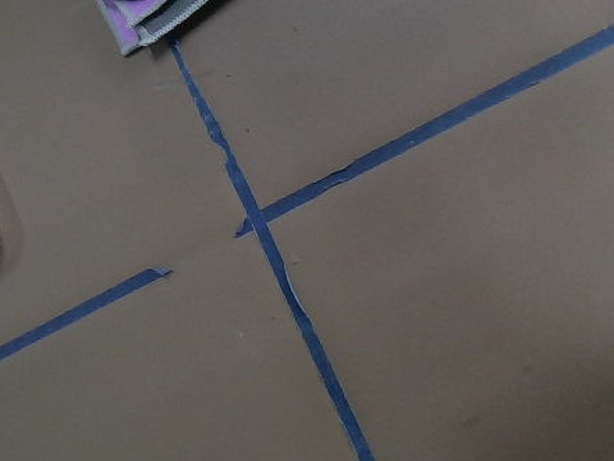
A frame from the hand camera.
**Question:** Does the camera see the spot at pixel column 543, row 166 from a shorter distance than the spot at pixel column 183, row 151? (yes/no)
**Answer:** yes

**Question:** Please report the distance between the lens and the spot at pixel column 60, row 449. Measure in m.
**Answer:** 0.483 meters

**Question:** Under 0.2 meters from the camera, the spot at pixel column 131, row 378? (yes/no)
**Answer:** no

